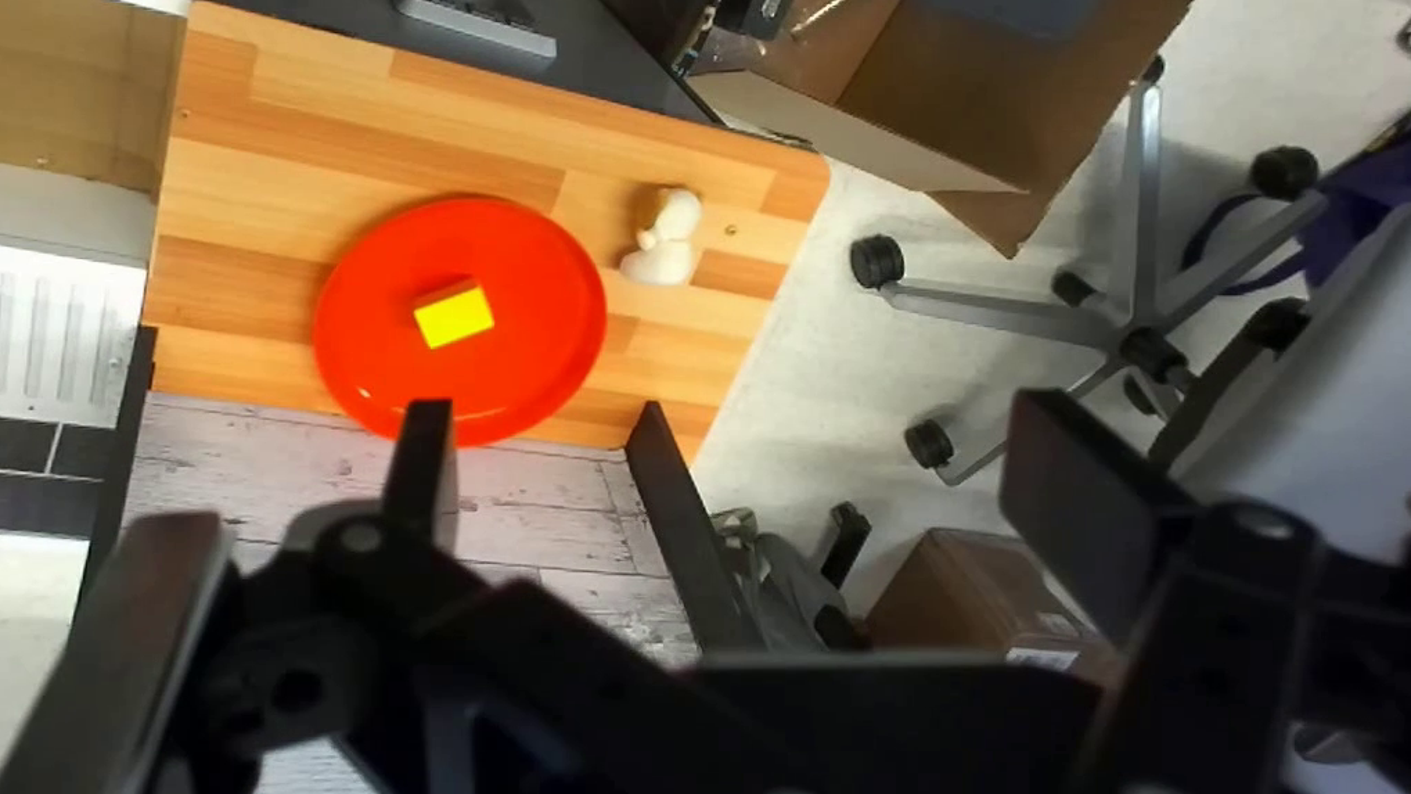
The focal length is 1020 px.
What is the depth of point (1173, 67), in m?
1.38
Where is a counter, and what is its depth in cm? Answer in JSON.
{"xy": [272, 153], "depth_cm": 56.6}
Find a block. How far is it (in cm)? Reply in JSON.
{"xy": [453, 316], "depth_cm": 62.1}
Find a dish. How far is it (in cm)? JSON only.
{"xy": [536, 262], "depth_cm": 63.3}
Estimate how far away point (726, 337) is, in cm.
70.0
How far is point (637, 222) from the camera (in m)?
0.63
